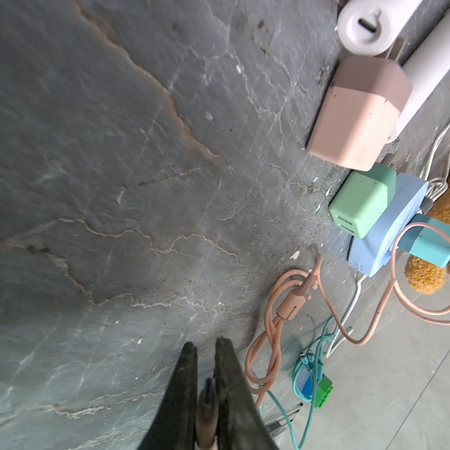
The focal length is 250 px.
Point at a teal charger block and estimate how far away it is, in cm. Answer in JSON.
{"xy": [366, 192], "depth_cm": 18.2}
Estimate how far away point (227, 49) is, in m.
0.084
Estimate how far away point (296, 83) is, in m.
0.113
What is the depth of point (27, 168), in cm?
6.3
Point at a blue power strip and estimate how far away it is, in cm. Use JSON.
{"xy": [369, 255], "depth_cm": 26.9}
